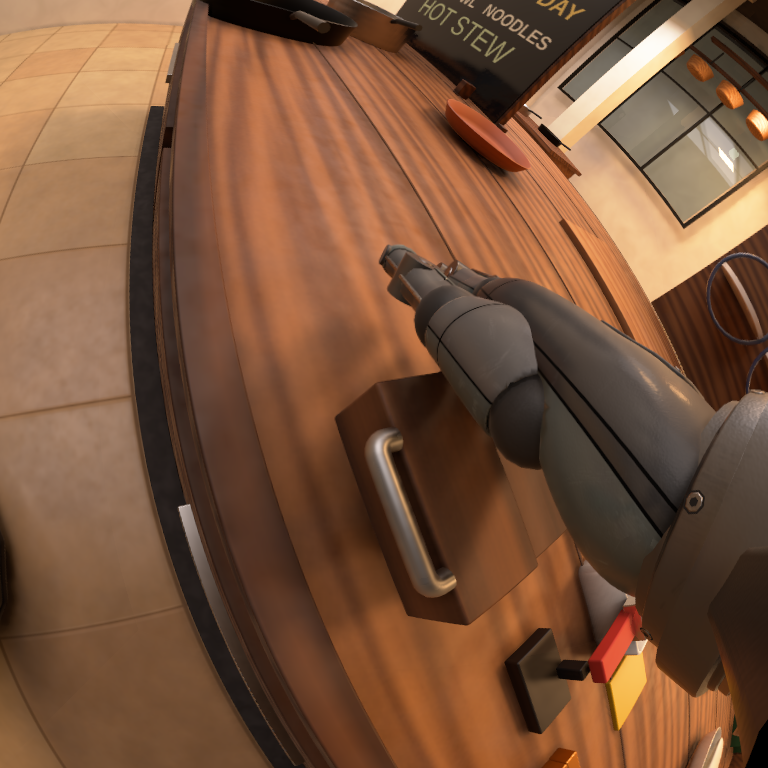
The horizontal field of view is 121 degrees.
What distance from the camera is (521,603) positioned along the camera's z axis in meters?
0.242

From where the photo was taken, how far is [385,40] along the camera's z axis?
0.787 metres

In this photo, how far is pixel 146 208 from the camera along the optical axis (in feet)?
3.445

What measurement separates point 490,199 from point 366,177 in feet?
0.909

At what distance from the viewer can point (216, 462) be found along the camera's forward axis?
152 millimetres

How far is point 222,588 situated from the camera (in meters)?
0.252

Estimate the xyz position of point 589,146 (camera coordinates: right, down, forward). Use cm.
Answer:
(292.7, -338.3, 381.9)

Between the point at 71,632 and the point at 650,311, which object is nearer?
the point at 71,632

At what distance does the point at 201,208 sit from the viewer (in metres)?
0.203

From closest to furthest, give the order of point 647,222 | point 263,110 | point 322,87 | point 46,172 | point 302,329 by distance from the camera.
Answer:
point 302,329, point 263,110, point 322,87, point 46,172, point 647,222

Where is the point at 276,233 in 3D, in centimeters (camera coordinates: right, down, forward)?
(-8.7, -12.2, 26.8)

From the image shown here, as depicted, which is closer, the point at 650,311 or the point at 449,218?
the point at 449,218

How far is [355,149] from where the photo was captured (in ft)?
1.291

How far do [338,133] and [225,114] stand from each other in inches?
5.97

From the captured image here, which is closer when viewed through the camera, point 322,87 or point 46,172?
point 322,87

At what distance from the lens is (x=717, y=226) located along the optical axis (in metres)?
2.741

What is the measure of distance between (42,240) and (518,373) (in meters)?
1.560

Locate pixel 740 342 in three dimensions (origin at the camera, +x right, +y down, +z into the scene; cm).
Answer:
(113.7, -13.2, 75.5)

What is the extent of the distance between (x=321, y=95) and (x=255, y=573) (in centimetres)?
60.5

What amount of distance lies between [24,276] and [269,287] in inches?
50.43

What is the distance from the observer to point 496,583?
13.7cm

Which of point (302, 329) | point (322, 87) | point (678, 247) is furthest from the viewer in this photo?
point (678, 247)

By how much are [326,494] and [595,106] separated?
4588 millimetres
